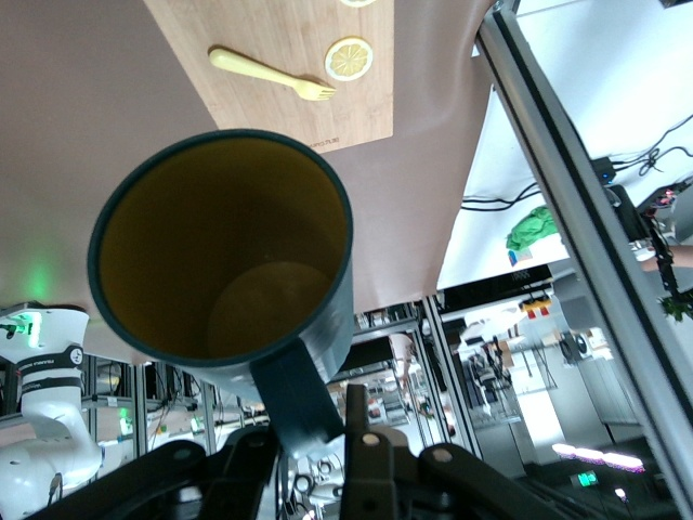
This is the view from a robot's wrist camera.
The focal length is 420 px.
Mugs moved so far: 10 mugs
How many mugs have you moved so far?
I have moved 10 mugs so far.

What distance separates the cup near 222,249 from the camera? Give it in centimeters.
Approximately 19.3 cm

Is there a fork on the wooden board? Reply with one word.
Yes

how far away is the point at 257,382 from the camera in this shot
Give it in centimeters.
Approximately 11.8 cm

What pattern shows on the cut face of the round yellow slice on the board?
Segments radiating from the centre

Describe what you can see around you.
A mug with a dark rim and handle is right in front of the black gripper, above a plain brownish surface. Beyond it is a wooden board with a yellow fork and a lemon slice, and a white robot arm stands off to one side. Metal frames, cables and a cluttered workspace fill the background.

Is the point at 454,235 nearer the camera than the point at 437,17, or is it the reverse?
The point at 437,17

